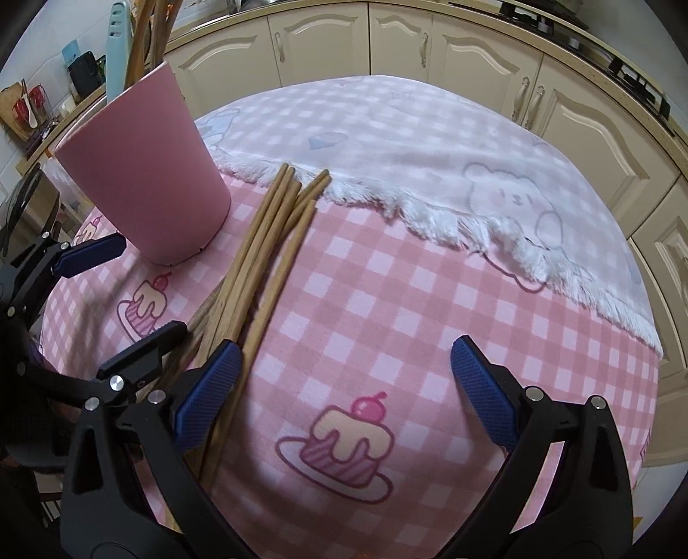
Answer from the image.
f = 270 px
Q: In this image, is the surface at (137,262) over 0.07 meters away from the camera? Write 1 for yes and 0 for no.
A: 1
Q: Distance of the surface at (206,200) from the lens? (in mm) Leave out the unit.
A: 140
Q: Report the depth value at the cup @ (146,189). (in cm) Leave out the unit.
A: 10.2
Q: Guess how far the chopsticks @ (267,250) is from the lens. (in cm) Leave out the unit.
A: 13.6
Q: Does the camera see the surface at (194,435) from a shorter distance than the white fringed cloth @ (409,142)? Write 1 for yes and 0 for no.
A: 1
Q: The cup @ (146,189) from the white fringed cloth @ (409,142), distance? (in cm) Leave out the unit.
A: 18.0
